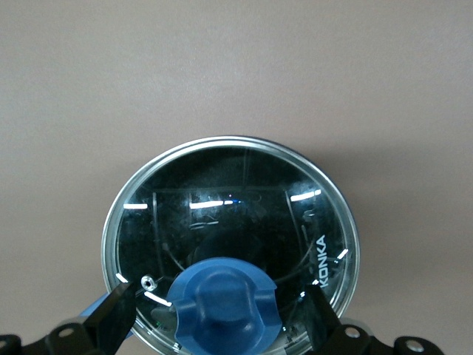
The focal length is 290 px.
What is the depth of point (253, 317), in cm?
15.0
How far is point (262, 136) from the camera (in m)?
0.259
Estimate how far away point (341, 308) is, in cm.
18.6
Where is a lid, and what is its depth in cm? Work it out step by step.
Pixel: (244, 199)
Edge pixels: (102, 245), (358, 245)
Span in the image = 358 - 102 = 256 px
Actual span: about 16.8 cm
Distance from the camera = focal length * actual span / span in the image = 290 * 16.8 / 256 = 19.0 cm
